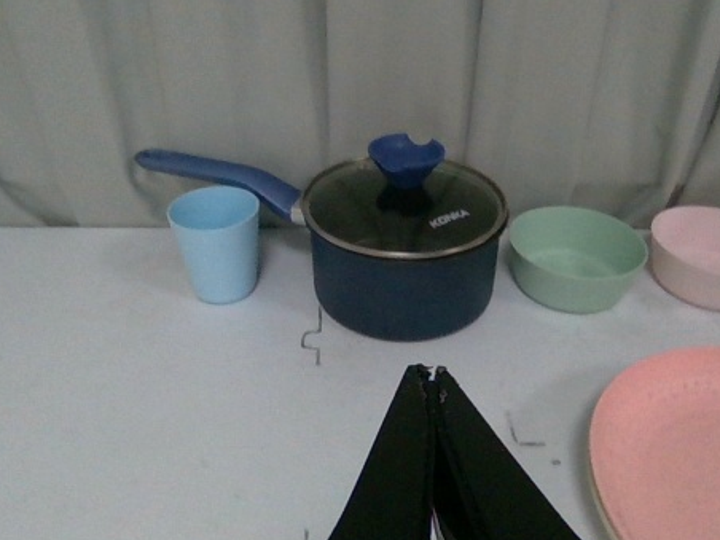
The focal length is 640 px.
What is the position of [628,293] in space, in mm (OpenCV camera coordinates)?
(240, 21, 571)

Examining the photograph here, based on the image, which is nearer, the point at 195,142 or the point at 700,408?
the point at 700,408

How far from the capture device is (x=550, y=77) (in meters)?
0.535

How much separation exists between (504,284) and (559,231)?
82 mm

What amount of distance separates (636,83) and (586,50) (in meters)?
0.070

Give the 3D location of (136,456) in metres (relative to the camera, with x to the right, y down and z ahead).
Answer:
(-0.150, 0.124, 0.429)

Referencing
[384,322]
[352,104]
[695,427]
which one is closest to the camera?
[695,427]

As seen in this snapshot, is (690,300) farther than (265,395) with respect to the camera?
Yes

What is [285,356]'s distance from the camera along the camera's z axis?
0.508 metres

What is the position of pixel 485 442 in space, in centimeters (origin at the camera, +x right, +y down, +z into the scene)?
(1.6, 2.2, 8.2)

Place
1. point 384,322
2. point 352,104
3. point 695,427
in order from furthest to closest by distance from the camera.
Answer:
point 352,104, point 384,322, point 695,427

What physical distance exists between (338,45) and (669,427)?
378 mm

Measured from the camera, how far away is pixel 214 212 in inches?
22.06

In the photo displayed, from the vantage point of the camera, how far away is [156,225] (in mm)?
653

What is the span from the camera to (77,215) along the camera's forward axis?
64.5 cm

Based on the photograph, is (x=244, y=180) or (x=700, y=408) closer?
(x=700, y=408)

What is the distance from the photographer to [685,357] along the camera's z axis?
17.75 inches

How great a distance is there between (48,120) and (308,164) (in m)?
0.236

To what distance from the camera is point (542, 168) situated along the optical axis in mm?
597

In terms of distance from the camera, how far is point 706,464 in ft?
1.333

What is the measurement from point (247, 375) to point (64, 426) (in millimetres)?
132

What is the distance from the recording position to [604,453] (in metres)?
0.393

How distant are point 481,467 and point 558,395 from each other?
0.421 metres
